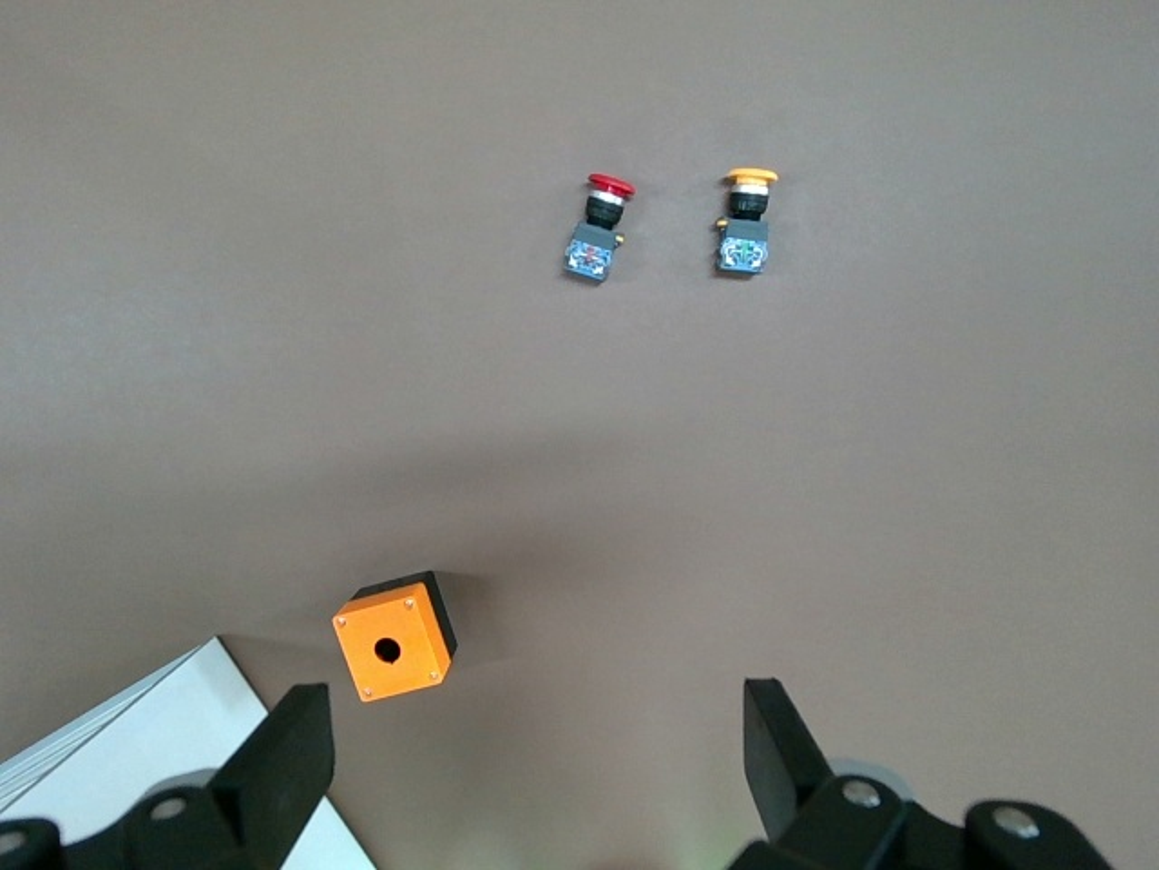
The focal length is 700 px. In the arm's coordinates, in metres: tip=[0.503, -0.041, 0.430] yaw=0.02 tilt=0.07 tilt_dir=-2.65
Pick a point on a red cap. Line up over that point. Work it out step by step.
Red cap: pixel (605, 182)
Going straight down, the gripper lands at: (596, 433)
Offset right in the image: about 0.009 m
Offset up in the image: about 0.198 m
Image right, in the arm's axes = (cos(yaw), sin(yaw)) = (cos(0.02), sin(0.02)) = (1.000, 0.020)
Image up, in the arm's axes = (-sin(yaw), cos(yaw)) = (-0.020, 1.000)
Move = offset right * image right + offset up * image up = 0.009 * (1.000, 0.020) + 0.198 * (-0.020, 1.000) = (0.005, 0.198) m
New position = tip + move = (0.503, -0.041) + (0.005, 0.198) = (0.508, 0.157) m
Distance to move = sqrt(0.005^2 + 0.198^2) = 0.198 m
Already lined up (within 0.02 m)? 0.198 >= 0.02, so no
